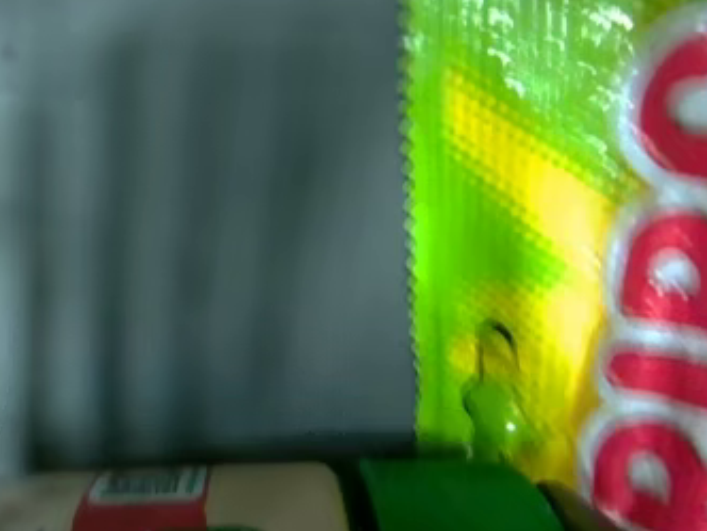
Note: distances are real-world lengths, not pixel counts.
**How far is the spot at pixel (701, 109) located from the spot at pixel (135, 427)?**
Approximately 9.0 centimetres.

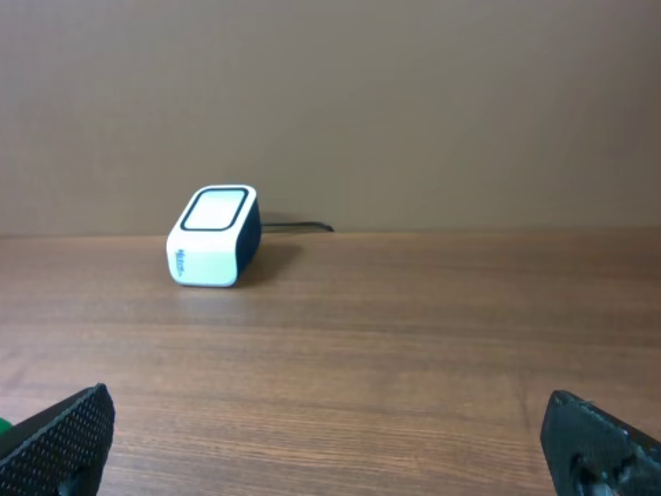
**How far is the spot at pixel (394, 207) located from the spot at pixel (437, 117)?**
Approximately 13.1 centimetres.

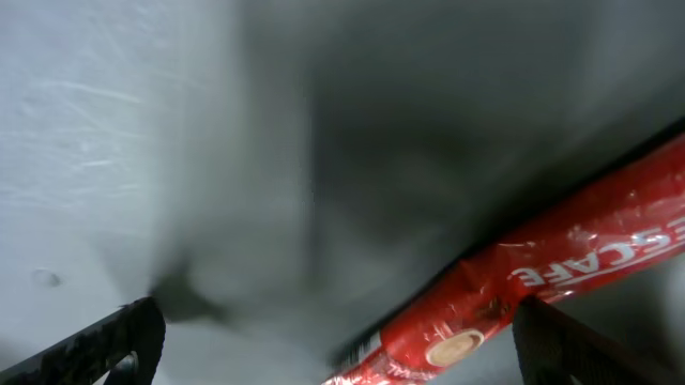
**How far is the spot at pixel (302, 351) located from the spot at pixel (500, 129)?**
Approximately 9.2 centimetres.

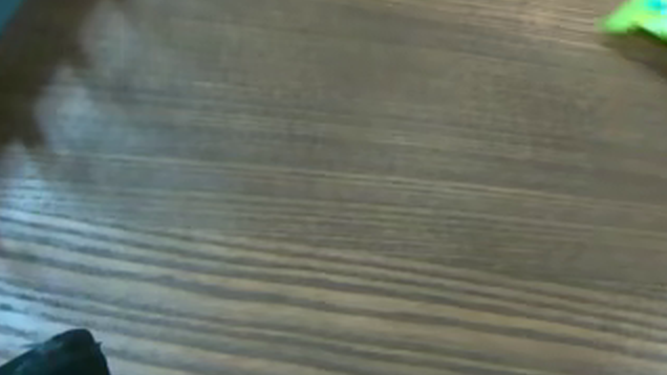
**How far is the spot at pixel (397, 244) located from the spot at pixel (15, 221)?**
Approximately 13.5 centimetres.

